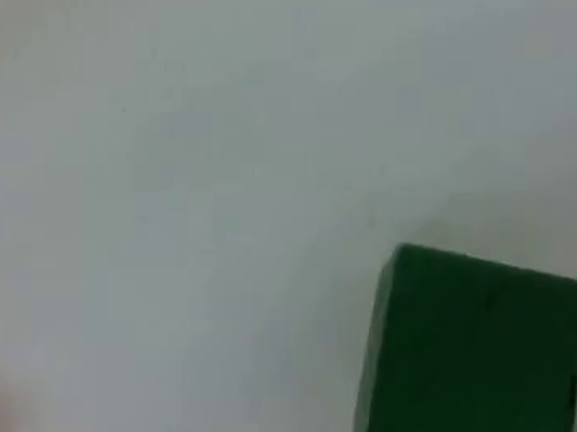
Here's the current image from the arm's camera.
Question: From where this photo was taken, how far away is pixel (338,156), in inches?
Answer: Roughly 12.1 inches

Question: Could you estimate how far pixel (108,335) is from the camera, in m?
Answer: Roughly 0.293 metres

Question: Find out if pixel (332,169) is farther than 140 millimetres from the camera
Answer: Yep

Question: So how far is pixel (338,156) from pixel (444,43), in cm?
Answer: Roughly 5.0 centimetres

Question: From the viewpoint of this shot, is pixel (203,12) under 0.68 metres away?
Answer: Yep

